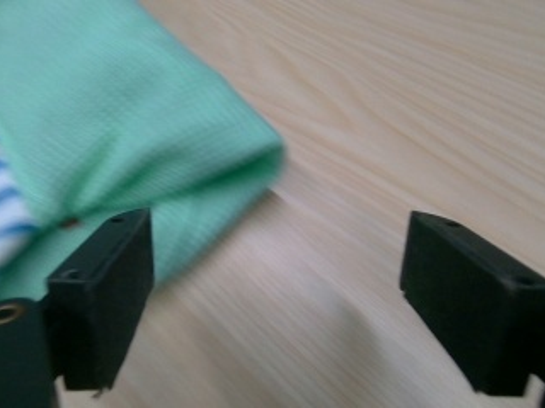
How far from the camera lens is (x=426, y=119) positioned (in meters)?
0.175

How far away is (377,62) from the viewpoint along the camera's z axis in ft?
0.636

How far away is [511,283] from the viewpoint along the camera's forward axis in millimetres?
68

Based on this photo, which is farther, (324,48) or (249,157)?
(324,48)

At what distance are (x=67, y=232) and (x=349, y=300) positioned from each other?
96 mm

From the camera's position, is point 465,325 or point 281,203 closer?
point 465,325

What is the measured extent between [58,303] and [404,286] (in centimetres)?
9.5

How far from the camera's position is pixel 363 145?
16.5 centimetres

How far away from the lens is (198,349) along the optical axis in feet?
0.381

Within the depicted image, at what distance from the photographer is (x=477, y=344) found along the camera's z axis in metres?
0.074

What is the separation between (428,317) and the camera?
0.295ft

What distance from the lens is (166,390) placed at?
0.109 meters

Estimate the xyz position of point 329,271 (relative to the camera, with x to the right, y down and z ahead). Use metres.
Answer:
(0.020, 0.024, 0.133)

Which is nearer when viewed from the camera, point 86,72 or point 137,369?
point 137,369

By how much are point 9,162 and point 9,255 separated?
0.032 metres

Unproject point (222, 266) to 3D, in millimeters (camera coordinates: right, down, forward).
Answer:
(-18, 22, 131)

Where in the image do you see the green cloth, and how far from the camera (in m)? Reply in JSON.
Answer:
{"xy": [111, 128], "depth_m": 0.122}
